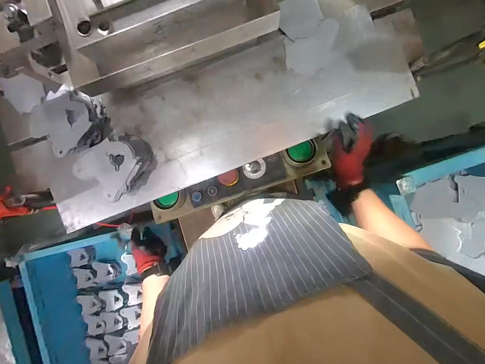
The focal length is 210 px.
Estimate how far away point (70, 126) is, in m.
0.506
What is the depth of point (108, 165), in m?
0.502
